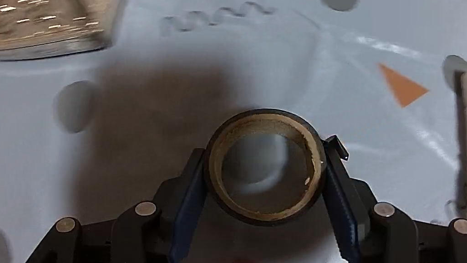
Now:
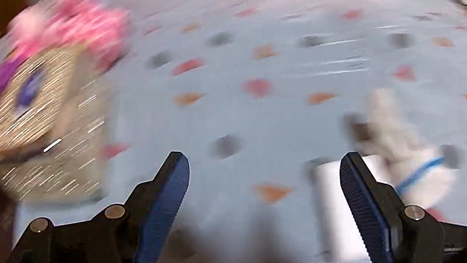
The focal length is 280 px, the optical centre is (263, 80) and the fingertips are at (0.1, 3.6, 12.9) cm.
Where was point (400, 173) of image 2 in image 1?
out of view
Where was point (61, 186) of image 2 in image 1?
[39, 23]
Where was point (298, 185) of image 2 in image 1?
[436, 86]
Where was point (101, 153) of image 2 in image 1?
out of view
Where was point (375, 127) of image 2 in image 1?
out of view
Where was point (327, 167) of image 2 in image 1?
out of view
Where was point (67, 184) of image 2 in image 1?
[47, 20]
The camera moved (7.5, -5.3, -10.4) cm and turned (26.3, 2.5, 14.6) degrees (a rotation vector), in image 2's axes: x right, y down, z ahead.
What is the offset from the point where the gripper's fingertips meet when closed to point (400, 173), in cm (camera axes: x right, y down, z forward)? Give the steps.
In image 1: out of view, so can't triangulate
Estimated depth ≈ 21.6 cm
Right of the camera ≈ 12.0 cm
Down from the camera ≈ 8.2 cm
From the fingertips = (right, down, depth) - fingertips = (12.0, 8.2, 21.6) - (0.1, 3.6, 12.9) = (11.9, 4.6, 8.7) cm
Between the fingers? no
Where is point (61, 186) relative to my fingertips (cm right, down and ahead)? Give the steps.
In image 1: (39, 23)
Lens distortion: too large to triangulate
Estimated depth ≈ 20.0 cm
Right of the camera ≈ -19.2 cm
Down from the camera ≈ 10.1 cm
From the fingertips = (right, down, depth) - fingertips = (-19.2, 10.1, 20.0) - (0.1, 3.6, 12.9) = (-19.3, 6.5, 7.1) cm
Between the fingers? no
